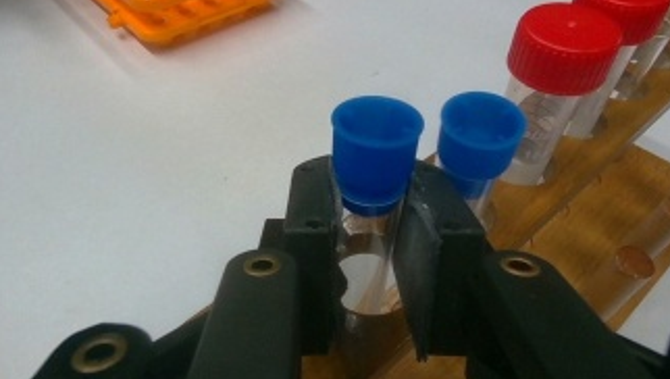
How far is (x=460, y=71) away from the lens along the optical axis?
0.315 metres

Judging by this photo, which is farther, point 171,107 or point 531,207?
point 171,107

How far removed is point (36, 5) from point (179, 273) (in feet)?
1.071

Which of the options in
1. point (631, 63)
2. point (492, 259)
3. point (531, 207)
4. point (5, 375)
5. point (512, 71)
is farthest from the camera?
point (5, 375)

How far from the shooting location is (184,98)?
292mm

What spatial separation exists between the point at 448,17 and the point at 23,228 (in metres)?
0.329

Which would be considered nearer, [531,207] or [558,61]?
[558,61]

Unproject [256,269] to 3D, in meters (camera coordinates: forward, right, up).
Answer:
(0.072, -0.012, -0.013)

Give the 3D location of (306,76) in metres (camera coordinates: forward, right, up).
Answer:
(0.310, -0.020, 0.079)

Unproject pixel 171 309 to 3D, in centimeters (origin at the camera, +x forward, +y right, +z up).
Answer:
(19.3, -7.0, -5.1)

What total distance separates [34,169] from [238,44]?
6.49 inches

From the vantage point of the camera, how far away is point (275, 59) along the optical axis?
0.325 metres

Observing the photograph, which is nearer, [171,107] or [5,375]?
[5,375]

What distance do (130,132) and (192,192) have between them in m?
0.069

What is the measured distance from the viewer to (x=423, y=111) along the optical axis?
11.22 inches

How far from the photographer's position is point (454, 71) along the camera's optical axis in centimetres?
31.5

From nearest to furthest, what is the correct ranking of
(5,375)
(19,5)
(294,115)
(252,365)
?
(252,365) < (5,375) < (294,115) < (19,5)

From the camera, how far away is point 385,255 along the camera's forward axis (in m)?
0.093

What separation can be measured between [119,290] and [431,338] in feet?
0.534

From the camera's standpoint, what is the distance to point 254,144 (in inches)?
10.34

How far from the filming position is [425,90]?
0.300 meters

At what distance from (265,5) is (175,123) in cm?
16.3

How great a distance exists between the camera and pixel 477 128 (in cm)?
7.7
